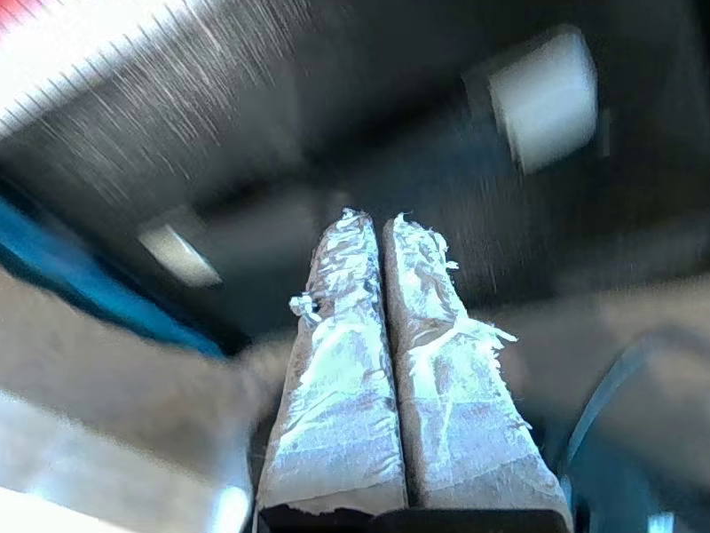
[request] Say the depth of the surface at [529, 369].
a) 57.8 cm
b) 26.3 cm
[reply] a) 57.8 cm
[request] What is the depth value of the surface at [584, 374]?
a) 36.5 cm
b) 58.2 cm
[reply] b) 58.2 cm
[request] Q: distance between the surface at [529, 369] and the surface at [584, 374]?
a) 5.6 cm
b) 12.2 cm
[reply] a) 5.6 cm
[request] What is the depth value of the surface at [68, 425]?
a) 79.9 cm
b) 156.6 cm
[reply] a) 79.9 cm
[request] What's the z-distance of the surface at [148, 386] from the camera?
a) 100.8 cm
b) 46.1 cm
c) 31.1 cm
d) 68.1 cm
[reply] d) 68.1 cm
[request] What is the Euclidean distance between the surface at [43, 487] and the surface at [26, 376]?
a) 43.2 cm
b) 152.9 cm
c) 100.3 cm
d) 65.8 cm
[reply] a) 43.2 cm
[request] Estimate how far from the lens the surface at [43, 487] is.
a) 29.0 cm
b) 100.9 cm
c) 15.6 cm
d) 54.1 cm
[reply] b) 100.9 cm
